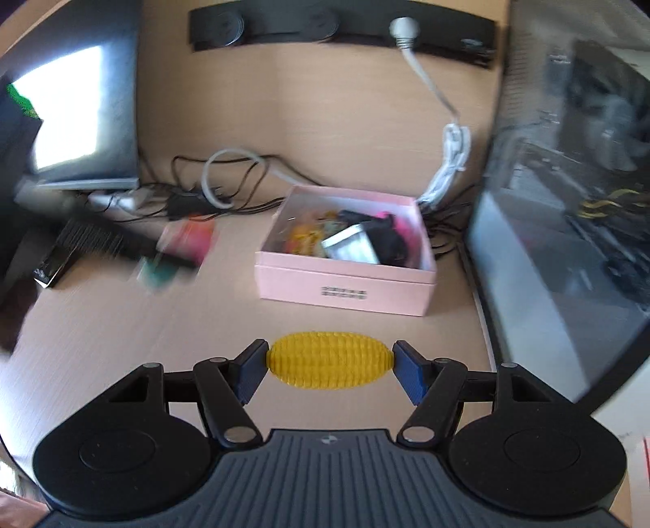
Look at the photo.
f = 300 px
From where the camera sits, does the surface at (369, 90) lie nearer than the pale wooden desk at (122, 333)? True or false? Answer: False.
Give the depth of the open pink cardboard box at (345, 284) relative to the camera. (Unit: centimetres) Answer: 33.2cm, roughly.
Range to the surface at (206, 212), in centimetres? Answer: The camera is 50.5cm from the surface at (206, 212).
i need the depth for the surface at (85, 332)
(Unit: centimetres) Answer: The depth is 28.8cm.
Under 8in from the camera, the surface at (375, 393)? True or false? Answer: False.
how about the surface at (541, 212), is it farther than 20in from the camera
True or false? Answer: False.
